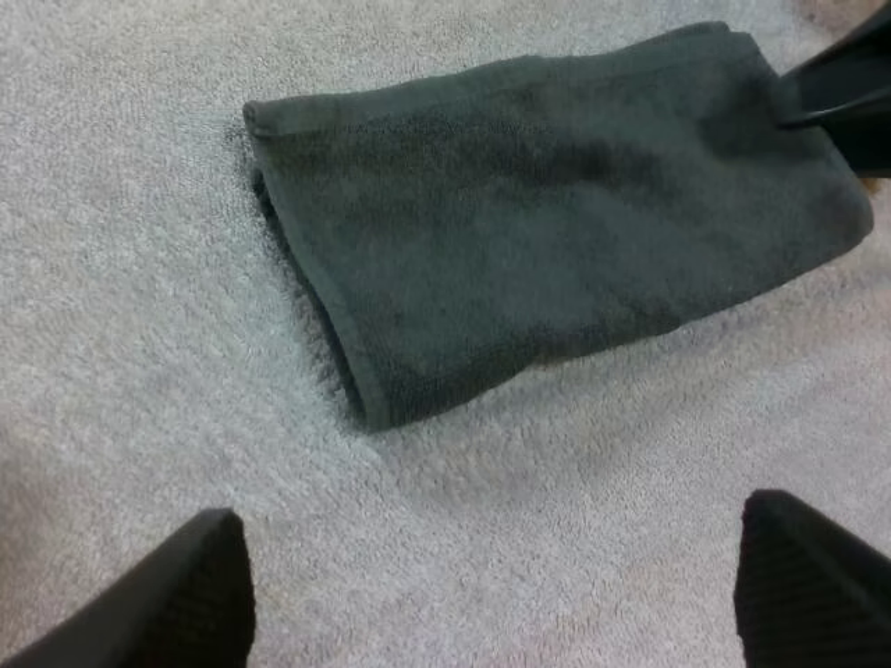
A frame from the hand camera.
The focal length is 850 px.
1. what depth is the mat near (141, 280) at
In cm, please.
31.7 centimetres
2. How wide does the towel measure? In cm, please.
14.2 centimetres
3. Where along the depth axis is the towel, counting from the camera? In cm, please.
37.8 centimetres
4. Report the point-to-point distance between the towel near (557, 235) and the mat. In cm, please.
17.5 centimetres
